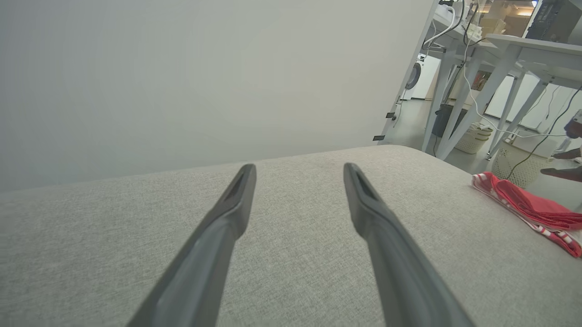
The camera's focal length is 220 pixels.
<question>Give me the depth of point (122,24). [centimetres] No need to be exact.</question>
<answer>36 cm.</answer>
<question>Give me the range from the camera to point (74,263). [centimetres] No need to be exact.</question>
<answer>16 cm.</answer>
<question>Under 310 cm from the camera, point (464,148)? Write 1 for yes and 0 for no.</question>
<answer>1</answer>
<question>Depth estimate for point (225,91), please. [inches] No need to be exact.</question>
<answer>19 in.</answer>
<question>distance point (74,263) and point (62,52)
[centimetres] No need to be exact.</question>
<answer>37 cm.</answer>
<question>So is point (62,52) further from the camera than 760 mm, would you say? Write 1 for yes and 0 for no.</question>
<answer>0</answer>
